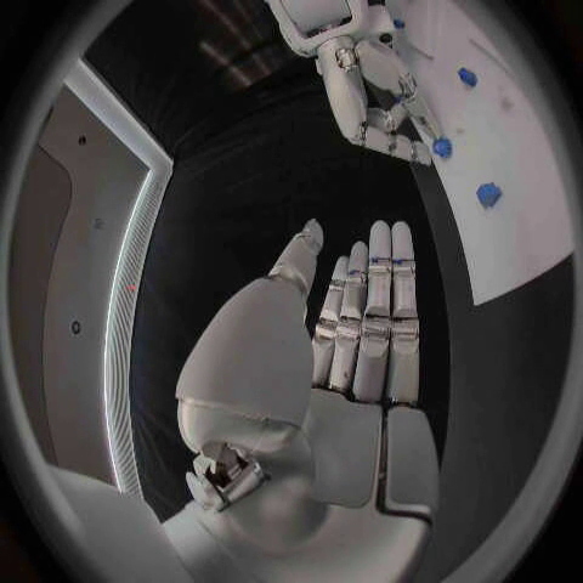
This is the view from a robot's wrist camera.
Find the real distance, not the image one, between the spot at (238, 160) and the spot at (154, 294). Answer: 94.1 cm.
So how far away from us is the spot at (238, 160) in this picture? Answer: 100.1 cm.
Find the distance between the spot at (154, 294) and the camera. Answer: 88.0 cm.
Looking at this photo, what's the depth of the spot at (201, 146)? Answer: 125.9 cm.
